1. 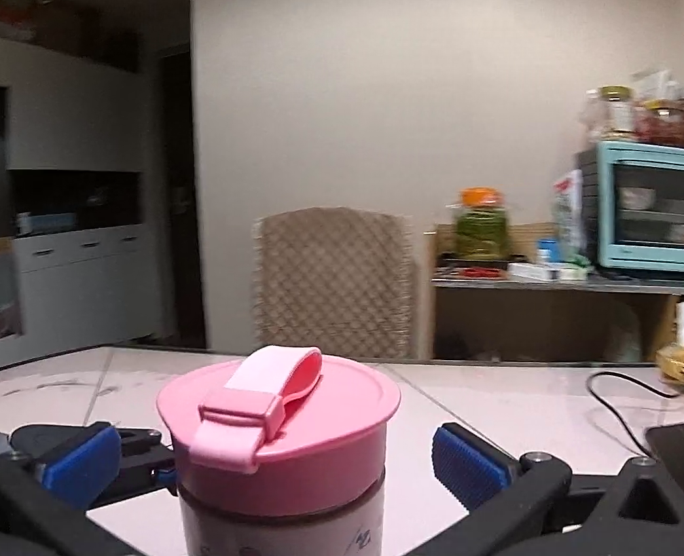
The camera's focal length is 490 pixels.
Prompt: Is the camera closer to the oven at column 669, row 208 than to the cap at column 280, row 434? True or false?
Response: False

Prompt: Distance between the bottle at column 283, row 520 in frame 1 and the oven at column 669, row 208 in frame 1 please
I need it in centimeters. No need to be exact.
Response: 117 cm

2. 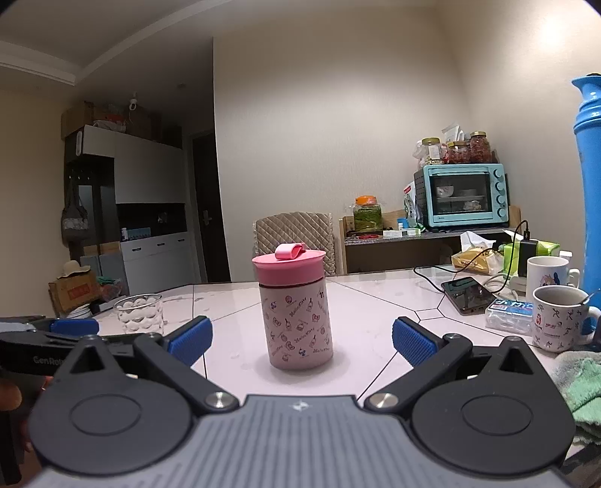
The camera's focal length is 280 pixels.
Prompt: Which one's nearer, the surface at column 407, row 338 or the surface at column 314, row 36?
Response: The surface at column 407, row 338

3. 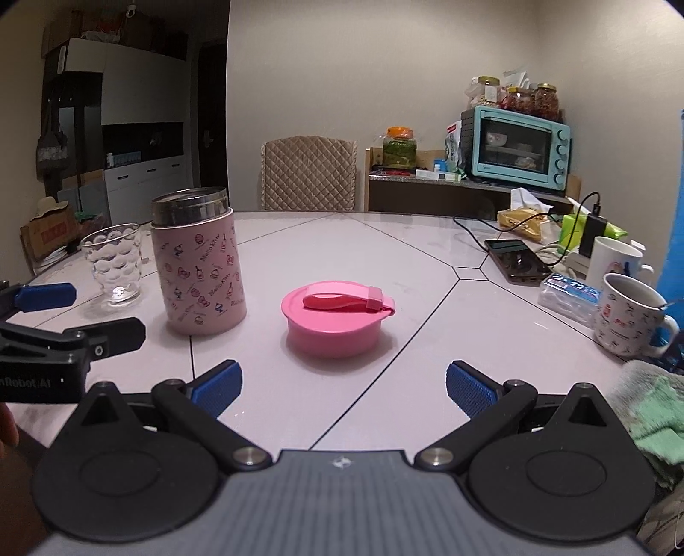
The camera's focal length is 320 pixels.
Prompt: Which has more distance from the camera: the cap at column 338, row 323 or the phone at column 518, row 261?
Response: The phone

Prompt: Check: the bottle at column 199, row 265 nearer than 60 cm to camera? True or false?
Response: True

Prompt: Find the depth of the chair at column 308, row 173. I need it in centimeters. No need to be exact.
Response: 131 cm

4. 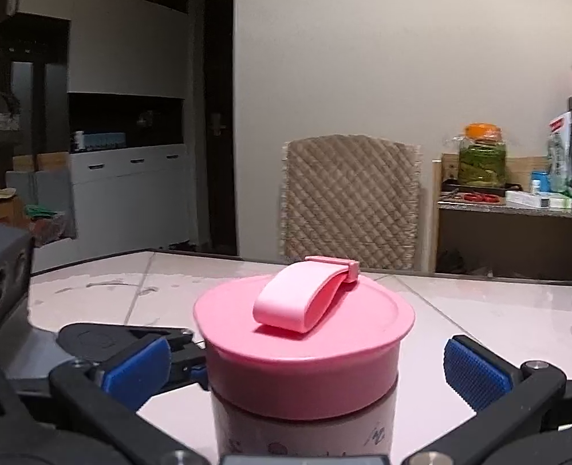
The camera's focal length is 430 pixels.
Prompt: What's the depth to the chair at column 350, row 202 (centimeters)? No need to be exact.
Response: 126 cm

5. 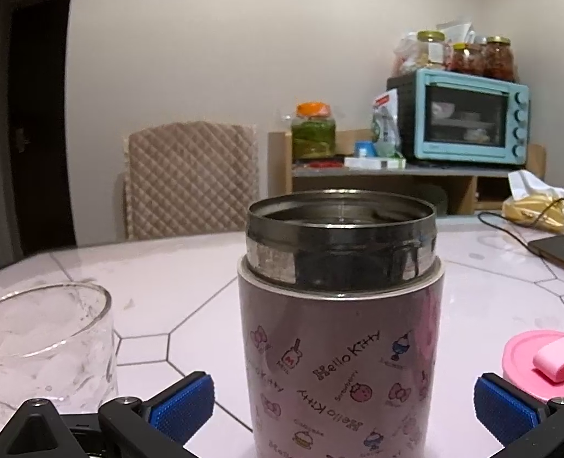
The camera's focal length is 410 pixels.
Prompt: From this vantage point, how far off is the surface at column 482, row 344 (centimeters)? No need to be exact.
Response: 28 cm

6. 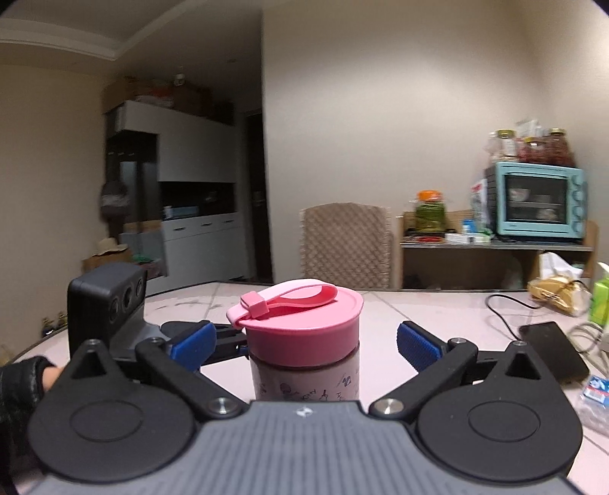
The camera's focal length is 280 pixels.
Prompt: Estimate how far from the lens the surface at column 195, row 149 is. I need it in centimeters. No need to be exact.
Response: 251 cm

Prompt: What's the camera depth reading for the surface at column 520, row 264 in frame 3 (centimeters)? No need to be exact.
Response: 42 cm

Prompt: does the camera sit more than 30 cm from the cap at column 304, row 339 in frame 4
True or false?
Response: False

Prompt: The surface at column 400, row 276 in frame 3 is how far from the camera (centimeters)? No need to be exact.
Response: 41 cm

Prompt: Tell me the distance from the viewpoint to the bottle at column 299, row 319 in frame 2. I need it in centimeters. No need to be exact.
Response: 31 cm

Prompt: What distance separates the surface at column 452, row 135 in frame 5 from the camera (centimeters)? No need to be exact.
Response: 120 cm

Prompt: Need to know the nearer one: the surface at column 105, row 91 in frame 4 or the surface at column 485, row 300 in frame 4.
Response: The surface at column 485, row 300 in frame 4

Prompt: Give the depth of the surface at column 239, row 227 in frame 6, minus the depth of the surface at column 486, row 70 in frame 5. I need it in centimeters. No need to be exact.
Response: 203 cm

